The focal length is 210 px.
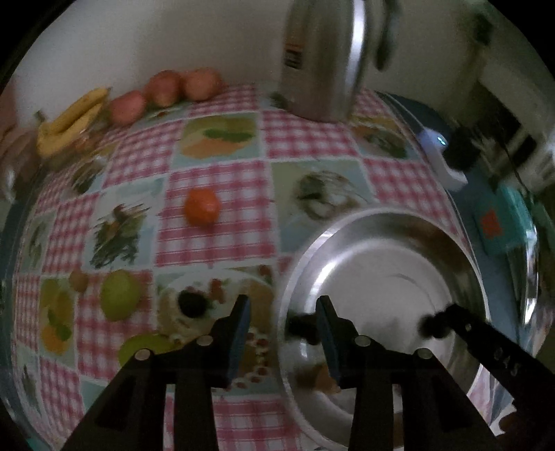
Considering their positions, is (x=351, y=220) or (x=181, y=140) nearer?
(x=351, y=220)

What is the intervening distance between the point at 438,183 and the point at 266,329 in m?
0.308

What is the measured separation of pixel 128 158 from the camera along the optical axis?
0.796 feet

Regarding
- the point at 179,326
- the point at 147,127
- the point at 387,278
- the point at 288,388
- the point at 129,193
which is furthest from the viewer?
the point at 147,127

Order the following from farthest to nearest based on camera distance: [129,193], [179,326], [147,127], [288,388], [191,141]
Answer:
1. [147,127]
2. [191,141]
3. [129,193]
4. [179,326]
5. [288,388]

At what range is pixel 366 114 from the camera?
1.000 feet

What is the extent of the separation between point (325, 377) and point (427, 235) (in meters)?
0.171

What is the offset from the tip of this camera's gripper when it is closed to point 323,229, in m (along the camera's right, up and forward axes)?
(0.035, 0.046, 0.040)

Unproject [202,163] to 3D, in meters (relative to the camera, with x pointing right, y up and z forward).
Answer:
(-0.097, 0.098, 0.236)

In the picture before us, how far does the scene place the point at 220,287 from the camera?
0.591 feet

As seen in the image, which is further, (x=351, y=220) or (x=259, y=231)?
(x=259, y=231)

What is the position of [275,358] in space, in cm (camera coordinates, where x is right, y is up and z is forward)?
(-0.3, -7.9, 13.0)

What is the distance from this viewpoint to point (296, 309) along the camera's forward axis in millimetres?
161

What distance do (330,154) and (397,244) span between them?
13.9 cm

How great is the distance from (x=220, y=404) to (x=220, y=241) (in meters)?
0.151

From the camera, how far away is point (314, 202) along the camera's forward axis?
219mm

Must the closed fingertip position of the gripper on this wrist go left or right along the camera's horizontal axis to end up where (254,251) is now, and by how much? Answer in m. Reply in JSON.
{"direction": "left", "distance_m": 0.024}

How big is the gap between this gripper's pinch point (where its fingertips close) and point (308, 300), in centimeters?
4.9

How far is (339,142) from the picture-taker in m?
0.261

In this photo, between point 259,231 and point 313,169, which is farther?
point 313,169

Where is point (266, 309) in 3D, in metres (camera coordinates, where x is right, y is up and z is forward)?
(-0.013, -0.056, 0.175)

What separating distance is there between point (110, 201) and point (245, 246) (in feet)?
0.673

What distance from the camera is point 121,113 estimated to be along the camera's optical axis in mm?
251

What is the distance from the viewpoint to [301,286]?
16.3 centimetres

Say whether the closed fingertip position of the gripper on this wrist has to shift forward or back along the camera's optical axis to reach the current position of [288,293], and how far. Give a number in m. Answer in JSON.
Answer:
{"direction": "forward", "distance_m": 0.020}

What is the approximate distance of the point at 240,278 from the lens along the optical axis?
0.184m

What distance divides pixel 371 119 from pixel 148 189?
363 mm
